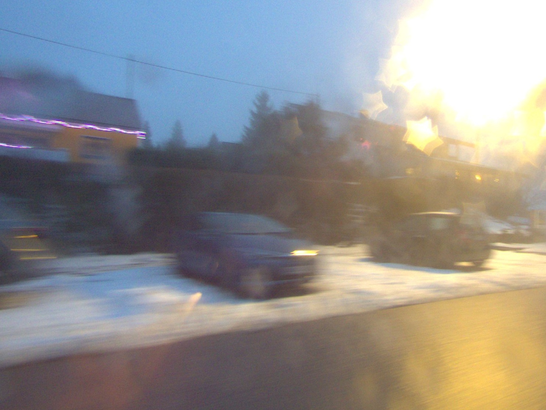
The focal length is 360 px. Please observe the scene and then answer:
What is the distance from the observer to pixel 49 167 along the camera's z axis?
9.08m

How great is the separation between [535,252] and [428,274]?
7.88 meters

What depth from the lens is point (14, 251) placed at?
5501 mm

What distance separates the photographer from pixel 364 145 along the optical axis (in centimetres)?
3206

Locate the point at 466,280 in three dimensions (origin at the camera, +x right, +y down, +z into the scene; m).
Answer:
(3.84, 1.44, 6.90)

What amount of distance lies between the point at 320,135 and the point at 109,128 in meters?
13.7

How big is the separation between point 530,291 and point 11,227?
29.2ft

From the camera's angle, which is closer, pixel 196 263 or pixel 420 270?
pixel 196 263

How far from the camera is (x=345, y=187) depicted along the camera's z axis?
43.1 feet

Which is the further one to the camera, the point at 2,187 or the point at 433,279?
the point at 2,187

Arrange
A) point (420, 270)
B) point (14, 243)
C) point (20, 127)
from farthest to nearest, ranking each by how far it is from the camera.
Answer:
point (20, 127), point (420, 270), point (14, 243)

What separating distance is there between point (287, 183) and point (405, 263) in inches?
187

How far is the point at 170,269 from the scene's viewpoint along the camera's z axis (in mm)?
8917

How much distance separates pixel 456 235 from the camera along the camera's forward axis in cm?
887

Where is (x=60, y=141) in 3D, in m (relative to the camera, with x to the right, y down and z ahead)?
(-12.56, -3.59, 22.37)

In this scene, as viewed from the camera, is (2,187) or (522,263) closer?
(2,187)

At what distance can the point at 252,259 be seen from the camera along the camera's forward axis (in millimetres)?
5847

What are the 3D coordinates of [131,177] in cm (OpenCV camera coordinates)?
(-375, -70, 990)

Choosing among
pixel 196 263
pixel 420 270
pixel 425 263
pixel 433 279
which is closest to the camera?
pixel 433 279

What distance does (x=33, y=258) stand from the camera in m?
5.62

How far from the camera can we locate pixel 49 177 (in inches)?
362

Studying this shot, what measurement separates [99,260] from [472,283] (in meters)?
8.52

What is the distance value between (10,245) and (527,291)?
29.3 ft
